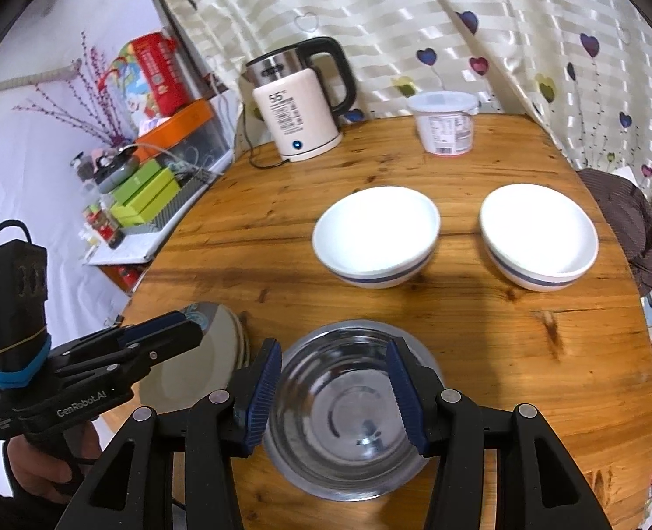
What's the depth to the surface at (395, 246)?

About 25.9 cm.

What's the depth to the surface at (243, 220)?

About 43.8 cm.

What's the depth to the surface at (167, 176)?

About 60.5 cm.

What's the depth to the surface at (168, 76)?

About 54.8 cm.

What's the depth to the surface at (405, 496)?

About 12.8 cm.

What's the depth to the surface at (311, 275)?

About 29.9 cm.

